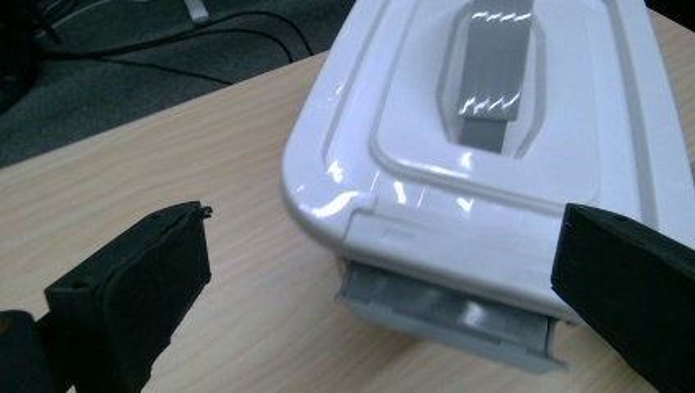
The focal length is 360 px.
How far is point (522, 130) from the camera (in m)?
0.163
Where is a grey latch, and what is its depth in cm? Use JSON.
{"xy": [500, 17], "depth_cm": 15.3}
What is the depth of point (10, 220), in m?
0.287
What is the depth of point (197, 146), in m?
0.327
